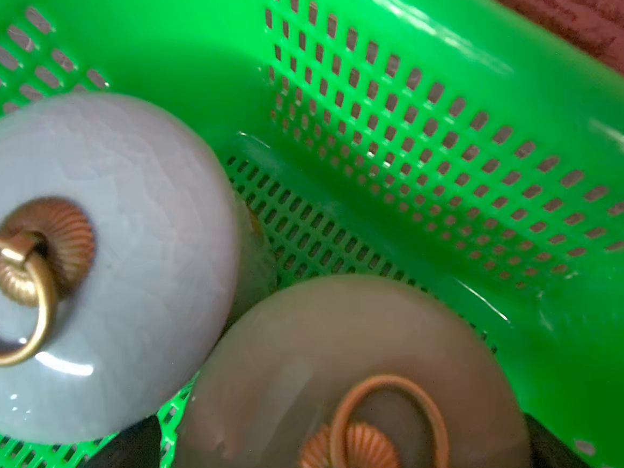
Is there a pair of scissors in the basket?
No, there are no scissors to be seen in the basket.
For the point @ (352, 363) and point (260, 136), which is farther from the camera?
point (260, 136)
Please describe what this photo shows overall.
Two glossy, rounded objects with brass-coloured ring pulls sit in a bright green plastic basket with many small holes. One is pale grey with a crackled look, and the other is a brownish grey. Dark parts, probably the gripper, show at the bottom edge.
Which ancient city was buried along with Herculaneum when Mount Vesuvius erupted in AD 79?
Pompeii was buried in that eruption.
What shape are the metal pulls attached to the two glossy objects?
They are ring-shaped.
